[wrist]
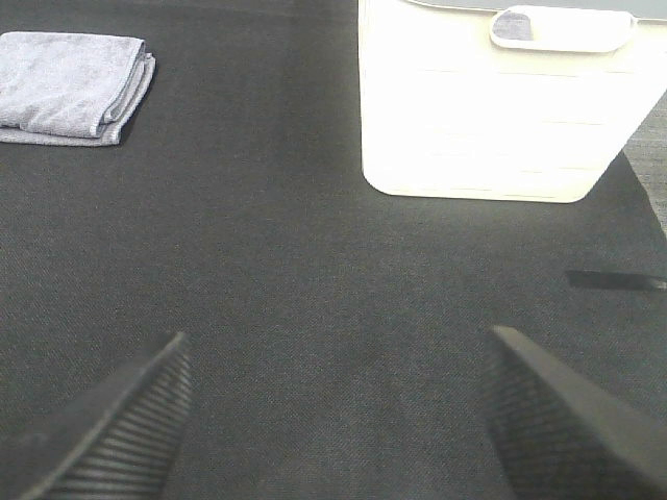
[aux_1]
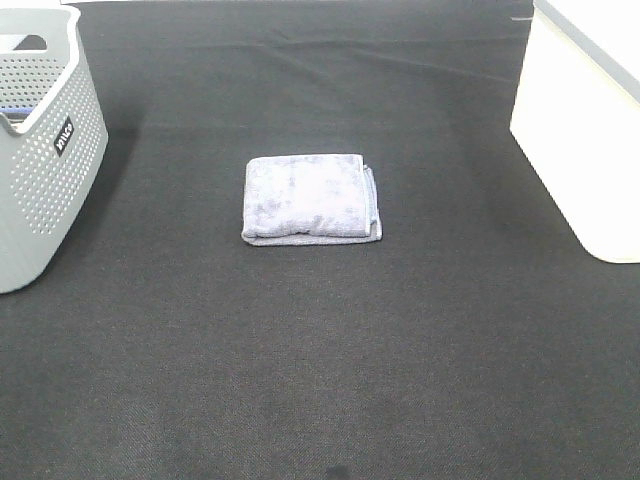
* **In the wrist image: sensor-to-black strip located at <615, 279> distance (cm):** 44
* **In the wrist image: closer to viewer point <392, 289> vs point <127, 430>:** point <127, 430>
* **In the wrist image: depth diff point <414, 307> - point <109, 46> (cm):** -17
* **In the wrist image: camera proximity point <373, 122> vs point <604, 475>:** point <604, 475>
